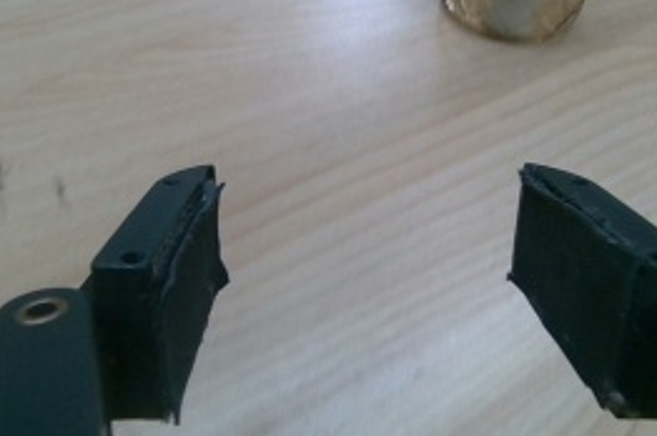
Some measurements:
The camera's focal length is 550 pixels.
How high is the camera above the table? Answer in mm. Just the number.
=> 168
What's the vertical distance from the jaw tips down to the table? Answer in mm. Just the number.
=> 74
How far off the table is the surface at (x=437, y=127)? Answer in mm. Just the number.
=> 0
